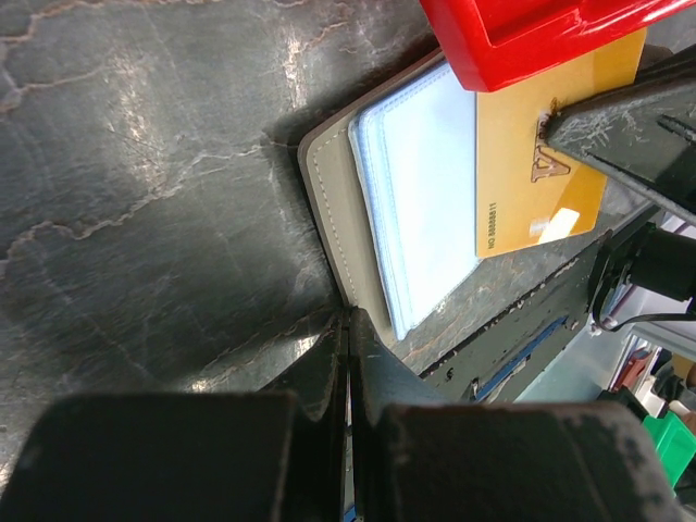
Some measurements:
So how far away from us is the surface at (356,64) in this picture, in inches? 4.5 inches.
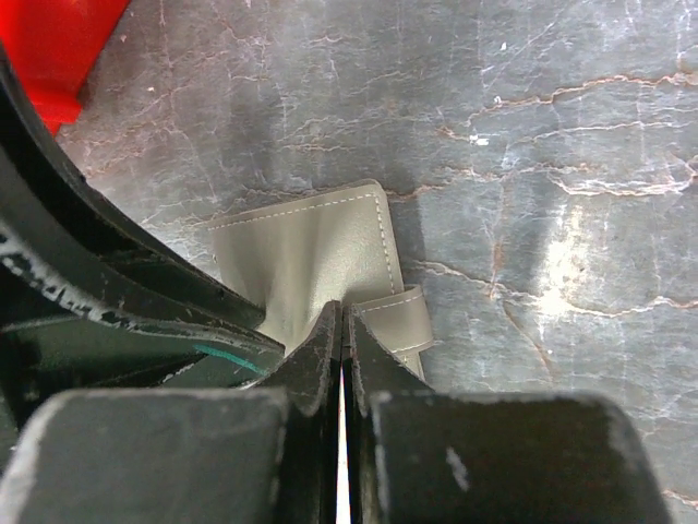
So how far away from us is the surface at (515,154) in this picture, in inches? 5.6 inches.
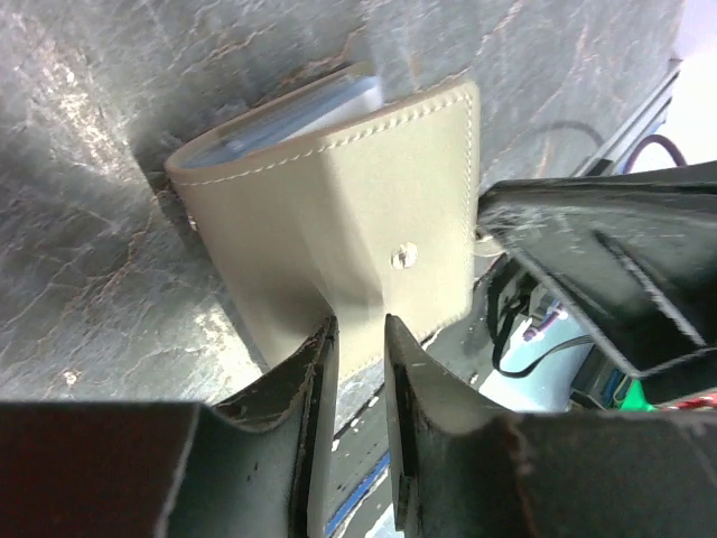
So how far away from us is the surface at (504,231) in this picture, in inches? 5.6 inches.
